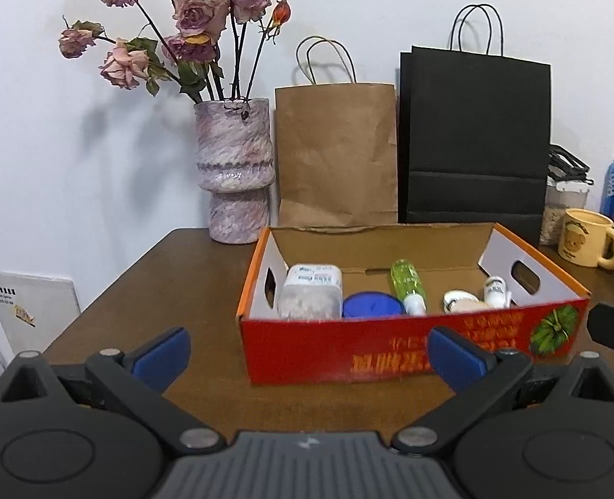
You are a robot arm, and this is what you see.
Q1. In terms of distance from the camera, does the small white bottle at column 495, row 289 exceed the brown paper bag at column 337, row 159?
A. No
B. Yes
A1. A.

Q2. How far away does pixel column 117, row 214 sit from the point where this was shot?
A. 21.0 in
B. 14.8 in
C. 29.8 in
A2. C.

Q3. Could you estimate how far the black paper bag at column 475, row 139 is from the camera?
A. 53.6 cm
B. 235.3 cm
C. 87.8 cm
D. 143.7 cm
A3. A.

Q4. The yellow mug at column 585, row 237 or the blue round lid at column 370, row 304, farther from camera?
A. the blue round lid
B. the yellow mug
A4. B.

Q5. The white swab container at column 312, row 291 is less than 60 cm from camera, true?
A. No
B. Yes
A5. B.

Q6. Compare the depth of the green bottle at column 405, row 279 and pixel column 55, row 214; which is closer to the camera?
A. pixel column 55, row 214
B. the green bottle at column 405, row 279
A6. B.

